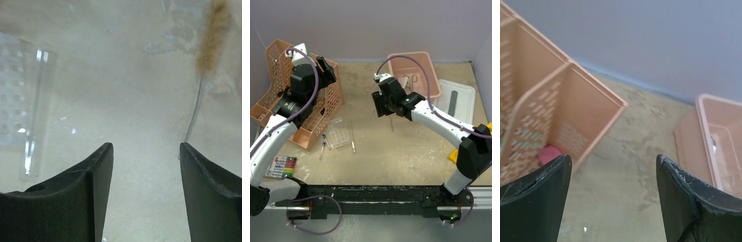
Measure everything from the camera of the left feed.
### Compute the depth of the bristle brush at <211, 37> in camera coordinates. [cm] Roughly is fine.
I'd estimate 26 centimetres.

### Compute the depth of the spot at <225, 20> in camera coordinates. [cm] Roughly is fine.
I'd estimate 25 centimetres.

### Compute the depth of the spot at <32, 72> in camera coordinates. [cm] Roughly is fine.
I'd estimate 30 centimetres.

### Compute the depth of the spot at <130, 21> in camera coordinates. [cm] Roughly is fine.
I'd estimate 27 centimetres.

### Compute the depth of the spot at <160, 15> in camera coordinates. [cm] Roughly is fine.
I'd estimate 27 centimetres.

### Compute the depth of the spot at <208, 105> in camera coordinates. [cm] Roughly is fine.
I'd estimate 27 centimetres.

